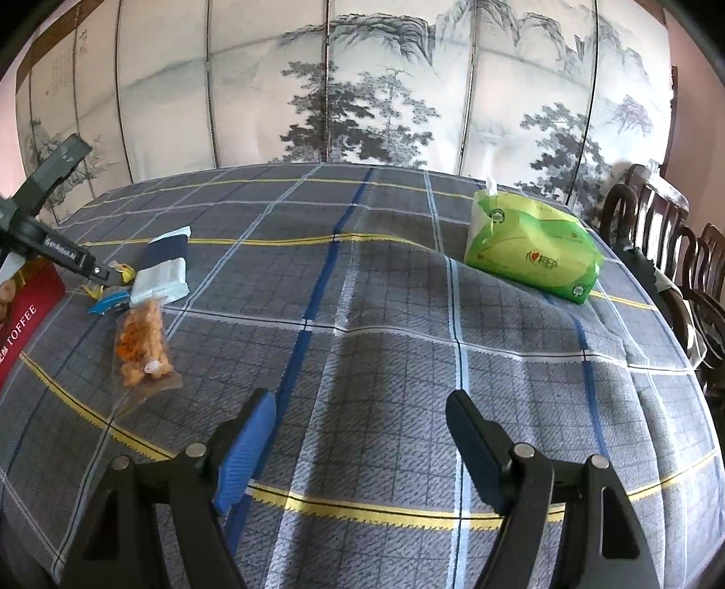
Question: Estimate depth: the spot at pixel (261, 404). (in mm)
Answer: Around 92 millimetres

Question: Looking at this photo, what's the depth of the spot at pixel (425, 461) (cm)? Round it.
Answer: Around 12 centimetres

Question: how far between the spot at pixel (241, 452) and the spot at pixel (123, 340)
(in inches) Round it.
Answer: Around 6 inches

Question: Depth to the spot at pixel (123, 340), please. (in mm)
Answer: Around 145 millimetres

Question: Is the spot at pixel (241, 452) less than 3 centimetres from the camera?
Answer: No

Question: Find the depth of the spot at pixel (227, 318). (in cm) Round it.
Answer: Around 19 centimetres

